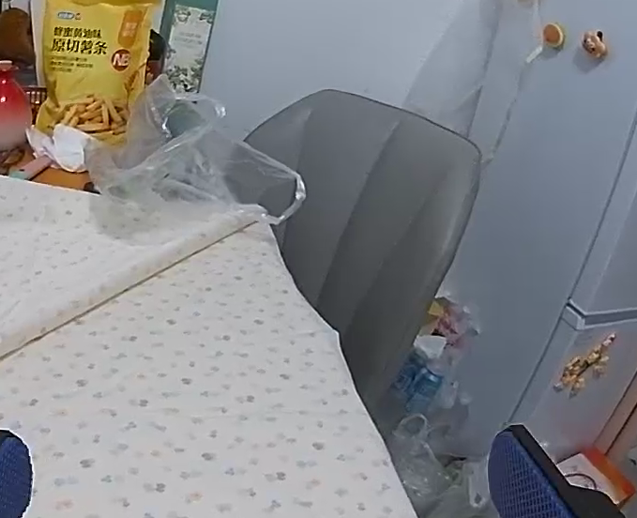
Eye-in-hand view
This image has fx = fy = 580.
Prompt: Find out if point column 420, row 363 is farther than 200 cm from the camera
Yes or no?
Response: no

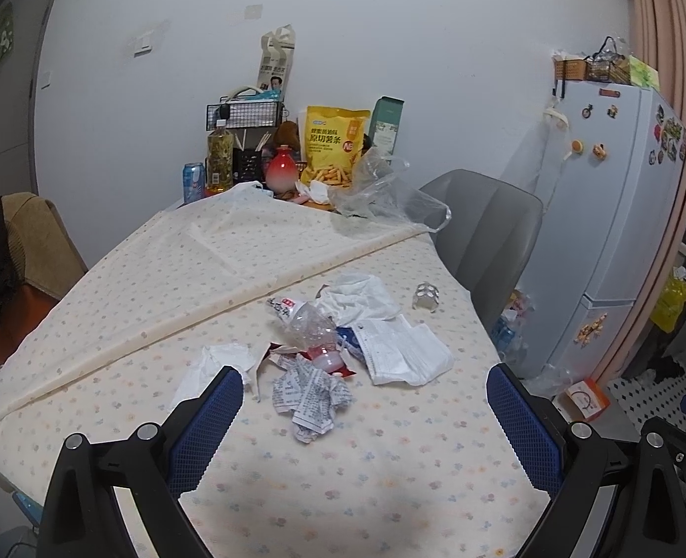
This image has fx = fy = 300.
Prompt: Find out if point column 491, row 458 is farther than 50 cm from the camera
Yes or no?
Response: no

